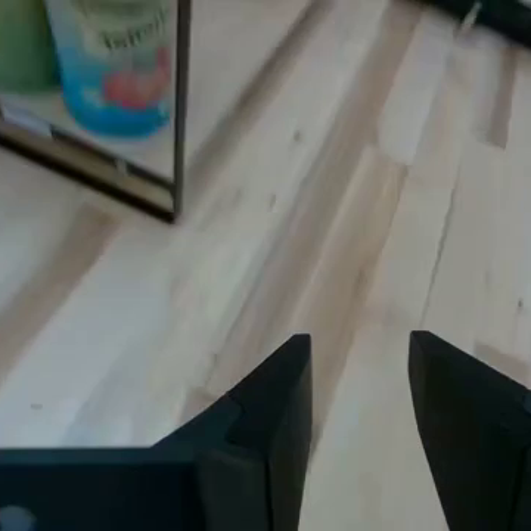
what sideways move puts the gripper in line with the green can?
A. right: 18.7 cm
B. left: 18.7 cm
B. left: 18.7 cm
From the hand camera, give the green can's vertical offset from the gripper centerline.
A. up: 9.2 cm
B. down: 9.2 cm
A. up: 9.2 cm
